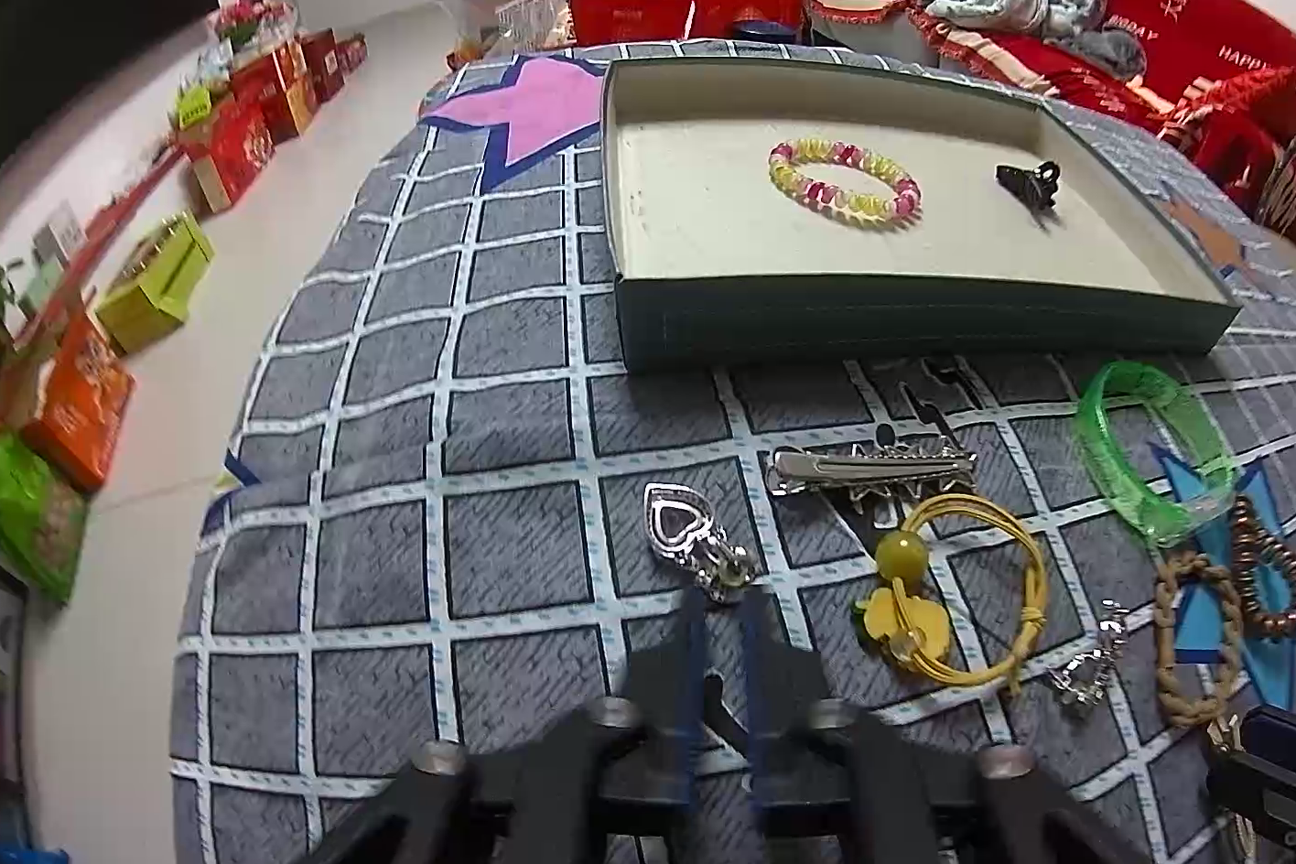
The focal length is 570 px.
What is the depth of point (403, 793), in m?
0.055
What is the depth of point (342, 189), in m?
1.268
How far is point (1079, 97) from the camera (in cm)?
87.7
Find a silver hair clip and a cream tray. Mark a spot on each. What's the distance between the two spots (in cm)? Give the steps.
Silver hair clip: pixel (685, 532), depth: about 14.1 cm
Cream tray: pixel (853, 300), depth: about 15.7 cm
Difference across the image: about 8.0 cm
Depth difference = 15.7 - 14.1 = 1.6 cm
Distance = sqrt(difference across the image^2 + depth difference^2) = sqrt(8.0^2 + 1.6^2) = 8.2 cm
